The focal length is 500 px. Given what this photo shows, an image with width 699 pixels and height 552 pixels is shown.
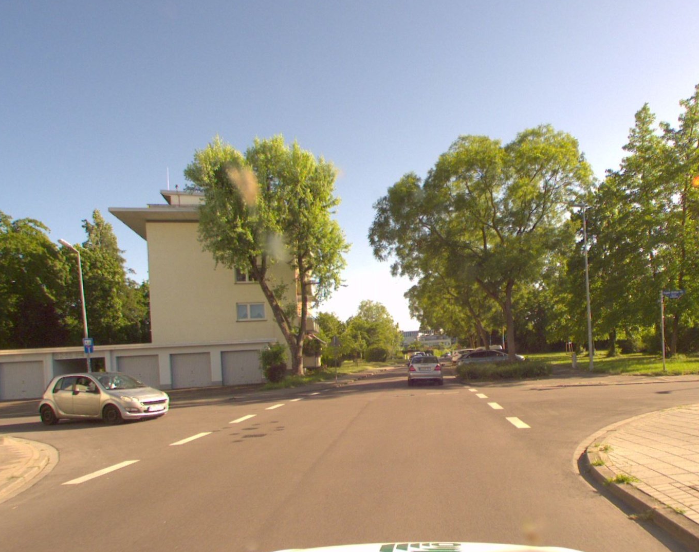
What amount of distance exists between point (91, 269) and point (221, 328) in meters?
44.6

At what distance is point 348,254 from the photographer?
37102 mm

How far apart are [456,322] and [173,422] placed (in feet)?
141

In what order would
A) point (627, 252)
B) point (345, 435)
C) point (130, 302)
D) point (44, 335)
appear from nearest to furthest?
1. point (345, 435)
2. point (627, 252)
3. point (44, 335)
4. point (130, 302)

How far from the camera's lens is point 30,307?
3843 centimetres

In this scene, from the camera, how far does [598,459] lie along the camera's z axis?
579 centimetres

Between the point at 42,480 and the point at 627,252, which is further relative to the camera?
the point at 627,252

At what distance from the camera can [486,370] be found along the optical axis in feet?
80.2

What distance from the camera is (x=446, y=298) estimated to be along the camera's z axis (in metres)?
45.8

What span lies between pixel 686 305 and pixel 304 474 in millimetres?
26042

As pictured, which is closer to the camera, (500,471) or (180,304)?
(500,471)

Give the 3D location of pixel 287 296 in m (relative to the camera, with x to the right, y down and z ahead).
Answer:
(-4.44, 1.67, 38.79)

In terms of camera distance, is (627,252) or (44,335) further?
(44,335)

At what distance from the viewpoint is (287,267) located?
128ft

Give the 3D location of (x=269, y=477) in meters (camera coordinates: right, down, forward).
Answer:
(-1.03, 2.59, 6.36)

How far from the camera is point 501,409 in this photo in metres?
11.9

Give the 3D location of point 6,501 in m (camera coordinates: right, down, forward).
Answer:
(-4.22, 2.81, 6.47)

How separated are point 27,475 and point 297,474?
13.8 feet

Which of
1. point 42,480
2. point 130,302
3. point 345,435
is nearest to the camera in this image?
point 42,480

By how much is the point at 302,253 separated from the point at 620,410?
27.6 meters

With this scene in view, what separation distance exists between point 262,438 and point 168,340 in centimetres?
2970

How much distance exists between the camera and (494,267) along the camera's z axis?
25180mm

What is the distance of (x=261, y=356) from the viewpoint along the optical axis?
105ft
